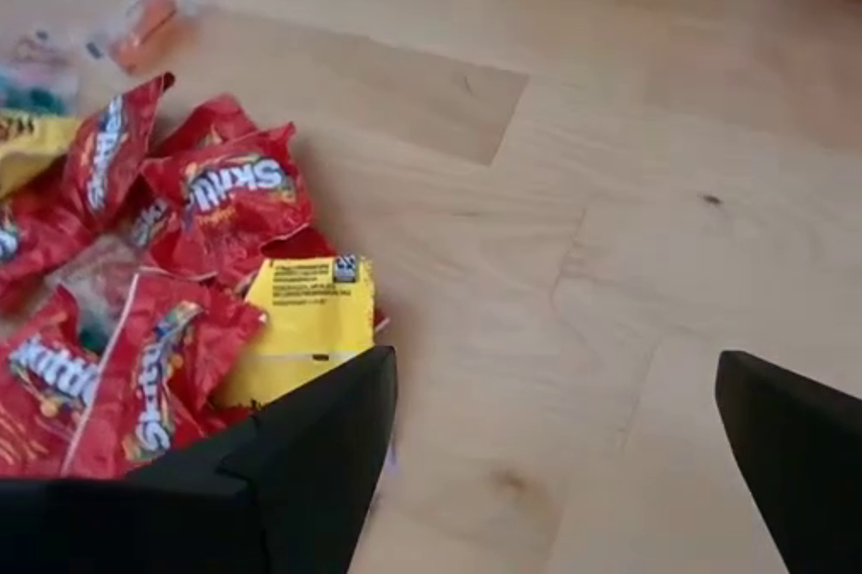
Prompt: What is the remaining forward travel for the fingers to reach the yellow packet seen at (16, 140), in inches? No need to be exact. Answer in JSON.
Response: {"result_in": 7}

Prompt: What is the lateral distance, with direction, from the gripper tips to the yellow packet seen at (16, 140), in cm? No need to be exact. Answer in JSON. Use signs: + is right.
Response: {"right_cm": -25}

